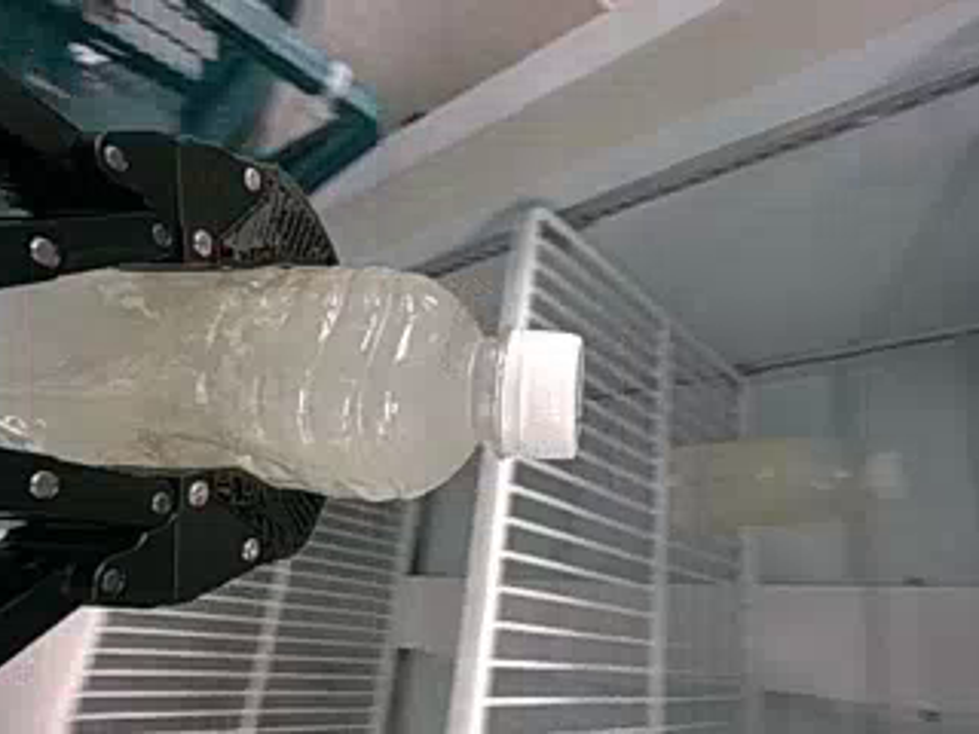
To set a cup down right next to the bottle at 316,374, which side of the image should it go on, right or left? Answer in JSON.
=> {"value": "left"}
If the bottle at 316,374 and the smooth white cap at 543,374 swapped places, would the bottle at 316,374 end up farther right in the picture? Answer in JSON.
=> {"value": "yes"}
